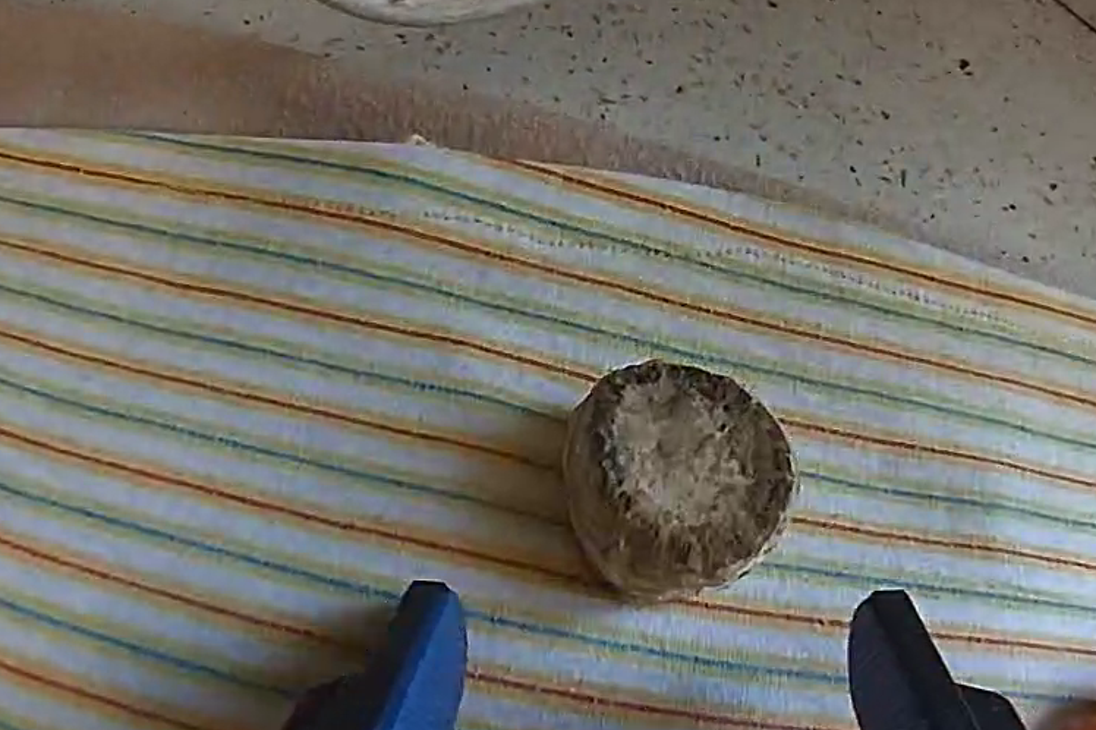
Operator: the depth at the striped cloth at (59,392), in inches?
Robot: roughly 4.8 in
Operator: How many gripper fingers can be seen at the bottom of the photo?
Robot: Two fingers
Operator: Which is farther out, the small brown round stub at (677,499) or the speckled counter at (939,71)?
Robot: the speckled counter
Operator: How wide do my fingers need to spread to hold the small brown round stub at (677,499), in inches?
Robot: roughly 1.3 in
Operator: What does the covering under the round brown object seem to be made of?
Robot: Woven fabric
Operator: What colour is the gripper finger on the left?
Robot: The left gripper finger is blue, with darker shaded parts.
